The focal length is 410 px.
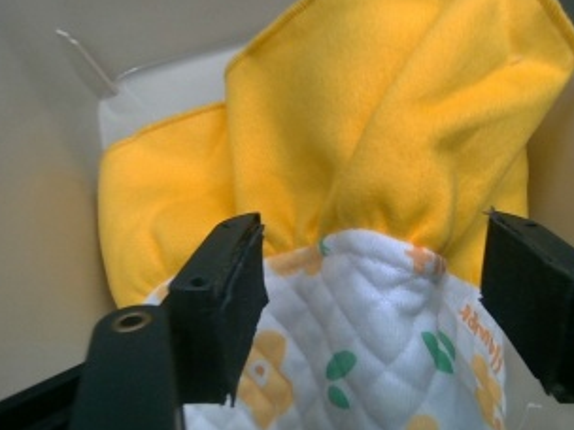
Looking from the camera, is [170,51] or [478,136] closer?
[478,136]

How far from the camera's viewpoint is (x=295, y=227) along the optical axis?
131mm

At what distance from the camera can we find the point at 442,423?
0.284 feet

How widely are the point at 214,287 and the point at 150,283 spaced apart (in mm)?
90

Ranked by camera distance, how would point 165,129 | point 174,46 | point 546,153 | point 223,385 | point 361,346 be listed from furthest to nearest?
point 174,46 > point 165,129 > point 546,153 > point 361,346 > point 223,385

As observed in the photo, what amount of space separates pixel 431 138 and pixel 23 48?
174 millimetres

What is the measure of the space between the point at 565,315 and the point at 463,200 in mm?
42

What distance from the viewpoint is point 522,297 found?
7.8 centimetres

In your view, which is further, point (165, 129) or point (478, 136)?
point (165, 129)

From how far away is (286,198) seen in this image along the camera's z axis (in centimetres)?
13.5

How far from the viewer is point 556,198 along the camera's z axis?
143 millimetres

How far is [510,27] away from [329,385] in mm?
101

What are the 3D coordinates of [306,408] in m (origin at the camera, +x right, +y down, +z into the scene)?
(0.006, 0.052, 0.108)

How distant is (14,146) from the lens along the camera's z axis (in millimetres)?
152

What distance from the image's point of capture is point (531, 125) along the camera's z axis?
0.10m

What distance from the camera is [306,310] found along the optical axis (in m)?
0.12

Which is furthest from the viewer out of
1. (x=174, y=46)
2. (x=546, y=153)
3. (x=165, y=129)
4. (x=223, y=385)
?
(x=174, y=46)

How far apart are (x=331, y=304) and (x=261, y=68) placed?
0.09 meters

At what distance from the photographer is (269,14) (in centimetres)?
22.1

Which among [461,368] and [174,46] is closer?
[461,368]

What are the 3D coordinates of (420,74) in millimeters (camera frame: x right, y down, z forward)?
(31, -33, 93)

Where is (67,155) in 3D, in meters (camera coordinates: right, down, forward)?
(-0.094, -0.026, 0.185)

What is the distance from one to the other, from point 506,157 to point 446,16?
3.9 centimetres
